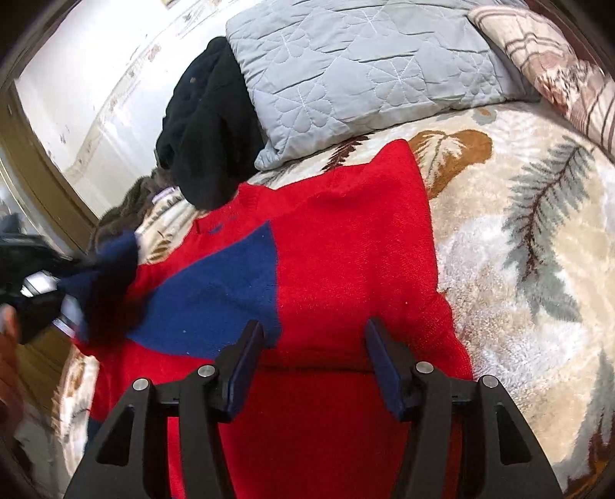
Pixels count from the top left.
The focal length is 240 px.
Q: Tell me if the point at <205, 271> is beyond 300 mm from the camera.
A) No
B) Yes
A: A)
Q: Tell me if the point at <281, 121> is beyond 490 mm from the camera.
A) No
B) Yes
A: A)
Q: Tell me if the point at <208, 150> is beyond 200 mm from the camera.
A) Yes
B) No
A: A)
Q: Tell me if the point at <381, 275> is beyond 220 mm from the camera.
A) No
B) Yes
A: A)
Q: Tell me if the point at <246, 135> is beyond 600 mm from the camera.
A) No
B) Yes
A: A)
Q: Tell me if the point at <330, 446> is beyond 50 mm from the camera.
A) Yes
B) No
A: A)
